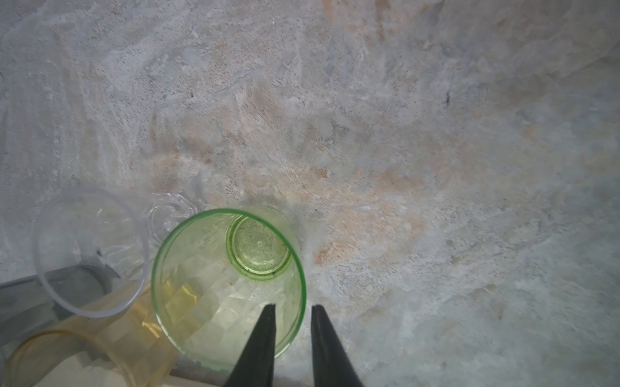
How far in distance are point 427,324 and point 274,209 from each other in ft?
0.495

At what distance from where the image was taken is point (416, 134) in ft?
0.544

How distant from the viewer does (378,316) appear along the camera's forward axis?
0.178 metres

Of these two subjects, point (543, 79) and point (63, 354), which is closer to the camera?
point (63, 354)

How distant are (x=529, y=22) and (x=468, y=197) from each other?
0.122 meters

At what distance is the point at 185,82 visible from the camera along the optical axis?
17.5 centimetres

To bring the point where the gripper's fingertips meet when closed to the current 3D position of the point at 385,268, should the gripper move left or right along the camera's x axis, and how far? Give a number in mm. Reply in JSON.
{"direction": "right", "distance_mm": 75}

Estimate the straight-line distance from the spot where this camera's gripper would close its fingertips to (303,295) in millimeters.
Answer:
10

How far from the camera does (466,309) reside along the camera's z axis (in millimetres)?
173

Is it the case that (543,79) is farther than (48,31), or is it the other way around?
(48,31)

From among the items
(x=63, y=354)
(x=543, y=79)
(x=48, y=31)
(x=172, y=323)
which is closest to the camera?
(x=172, y=323)

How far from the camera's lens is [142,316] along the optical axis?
0.444ft

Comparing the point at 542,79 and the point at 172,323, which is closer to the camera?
the point at 172,323

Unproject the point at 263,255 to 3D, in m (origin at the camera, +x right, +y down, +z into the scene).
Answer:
(-0.025, 0.049, 0.179)

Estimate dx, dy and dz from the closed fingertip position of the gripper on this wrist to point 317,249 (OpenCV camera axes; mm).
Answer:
(20, -7, 83)

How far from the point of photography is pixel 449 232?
169 millimetres

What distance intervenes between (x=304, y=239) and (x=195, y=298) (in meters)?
0.085

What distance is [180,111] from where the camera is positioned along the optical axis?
176 mm

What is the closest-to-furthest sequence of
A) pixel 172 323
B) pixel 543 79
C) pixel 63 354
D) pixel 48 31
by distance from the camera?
pixel 172 323, pixel 63 354, pixel 543 79, pixel 48 31

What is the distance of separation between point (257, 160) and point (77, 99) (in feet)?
0.522

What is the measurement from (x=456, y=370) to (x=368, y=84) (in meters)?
0.226

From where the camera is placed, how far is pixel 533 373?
6.79 inches

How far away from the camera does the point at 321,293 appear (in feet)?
0.588

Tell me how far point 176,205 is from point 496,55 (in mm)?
267

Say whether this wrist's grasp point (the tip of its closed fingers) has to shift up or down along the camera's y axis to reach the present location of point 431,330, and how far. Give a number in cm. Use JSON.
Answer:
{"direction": "down", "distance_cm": 5.4}

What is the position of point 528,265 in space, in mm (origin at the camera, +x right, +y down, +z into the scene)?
(180, 52, 167)

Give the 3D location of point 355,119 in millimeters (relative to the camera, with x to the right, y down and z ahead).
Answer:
(47, -53, 168)
